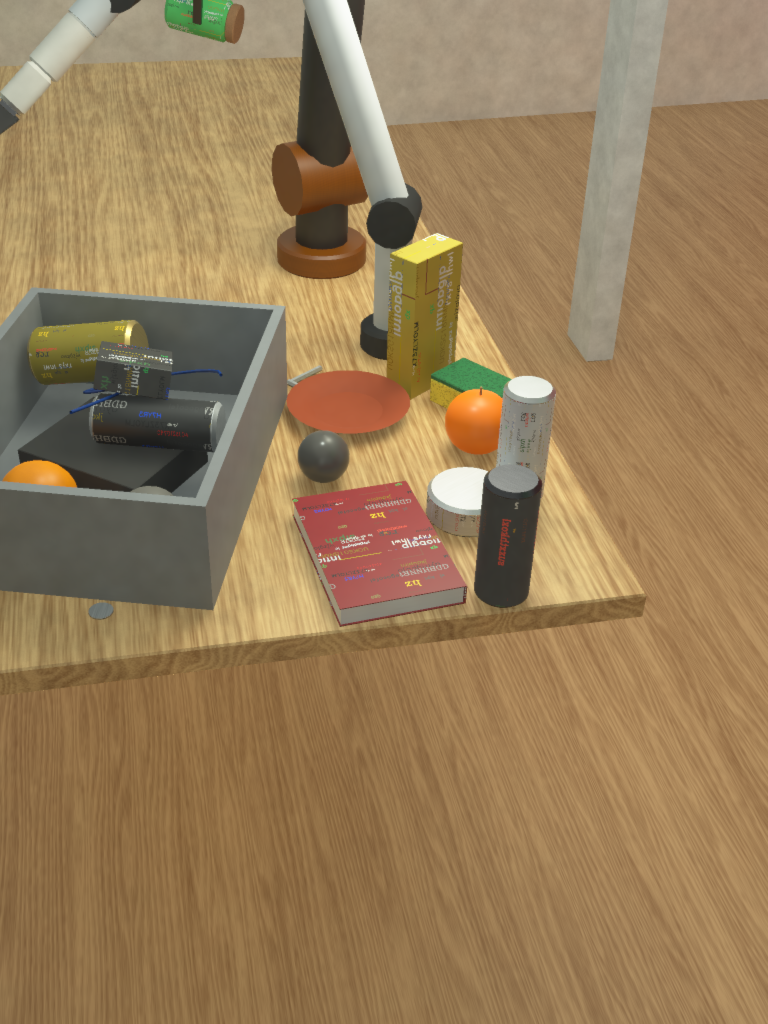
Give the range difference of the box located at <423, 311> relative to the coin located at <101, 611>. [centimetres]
28cm
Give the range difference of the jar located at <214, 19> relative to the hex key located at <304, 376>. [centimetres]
38cm
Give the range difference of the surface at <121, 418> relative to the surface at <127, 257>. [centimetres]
-52cm
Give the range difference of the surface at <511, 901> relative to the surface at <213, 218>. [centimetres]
-26cm
